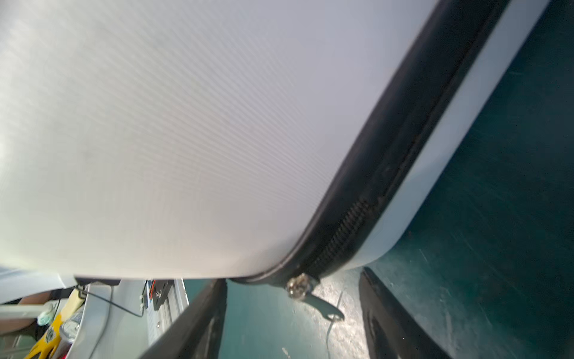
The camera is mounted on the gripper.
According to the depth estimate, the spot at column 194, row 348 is 6.6 centimetres from the camera.
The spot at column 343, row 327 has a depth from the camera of 16.9 centimetres.
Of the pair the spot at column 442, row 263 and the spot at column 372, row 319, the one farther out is the spot at column 442, row 263.
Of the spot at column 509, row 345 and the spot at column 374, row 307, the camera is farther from the spot at column 509, row 345.
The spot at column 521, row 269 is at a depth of 11.3 centimetres.
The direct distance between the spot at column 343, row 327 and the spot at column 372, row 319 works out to 11.2 centimetres.
